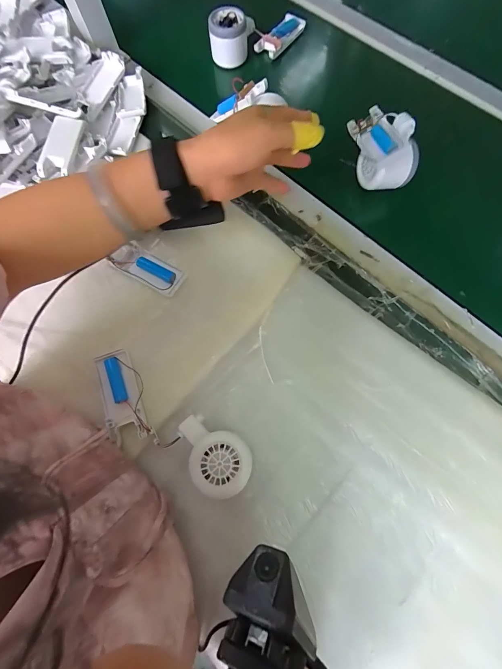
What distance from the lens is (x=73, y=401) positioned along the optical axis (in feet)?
1.091

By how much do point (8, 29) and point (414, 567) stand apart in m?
0.832

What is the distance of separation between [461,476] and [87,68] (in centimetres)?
73.6

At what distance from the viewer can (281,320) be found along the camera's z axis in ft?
1.214

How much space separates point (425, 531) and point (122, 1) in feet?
4.840

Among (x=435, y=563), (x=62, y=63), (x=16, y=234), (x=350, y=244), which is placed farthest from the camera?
(x=62, y=63)

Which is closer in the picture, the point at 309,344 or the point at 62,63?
the point at 309,344

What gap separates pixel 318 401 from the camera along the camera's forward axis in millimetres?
339

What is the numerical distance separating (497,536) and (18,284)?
518 mm

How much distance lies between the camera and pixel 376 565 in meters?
0.291

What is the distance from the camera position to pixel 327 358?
1.148 ft

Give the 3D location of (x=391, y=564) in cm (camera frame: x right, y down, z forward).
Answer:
(13.4, 22.1, 29.1)

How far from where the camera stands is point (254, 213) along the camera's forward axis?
1.356 feet

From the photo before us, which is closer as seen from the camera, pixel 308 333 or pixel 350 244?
pixel 308 333

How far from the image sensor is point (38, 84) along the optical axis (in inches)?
17.65

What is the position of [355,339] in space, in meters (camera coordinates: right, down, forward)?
(0.120, 0.006, 0.352)

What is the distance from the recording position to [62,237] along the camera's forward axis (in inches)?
10.75

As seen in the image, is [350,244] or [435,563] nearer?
[435,563]

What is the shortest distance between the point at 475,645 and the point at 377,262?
38.9 cm

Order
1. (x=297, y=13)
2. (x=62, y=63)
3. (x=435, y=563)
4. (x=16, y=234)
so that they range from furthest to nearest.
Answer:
(x=297, y=13)
(x=62, y=63)
(x=435, y=563)
(x=16, y=234)

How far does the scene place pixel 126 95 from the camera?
477 millimetres

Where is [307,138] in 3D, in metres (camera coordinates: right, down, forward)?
(0.049, -0.173, 0.269)

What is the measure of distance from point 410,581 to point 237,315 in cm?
31.8
